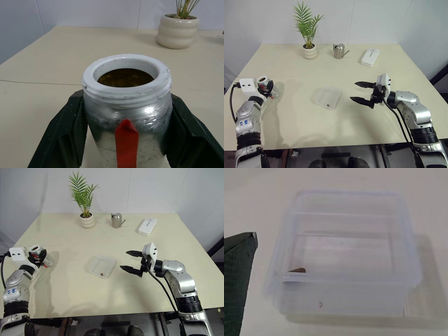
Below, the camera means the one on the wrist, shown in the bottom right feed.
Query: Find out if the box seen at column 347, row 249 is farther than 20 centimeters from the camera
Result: yes
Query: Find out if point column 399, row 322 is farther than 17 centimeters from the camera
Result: yes
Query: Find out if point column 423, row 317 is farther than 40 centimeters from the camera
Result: no
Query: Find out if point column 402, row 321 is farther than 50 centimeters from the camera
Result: no
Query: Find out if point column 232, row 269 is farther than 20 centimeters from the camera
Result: no
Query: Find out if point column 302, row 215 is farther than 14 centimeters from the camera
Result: yes
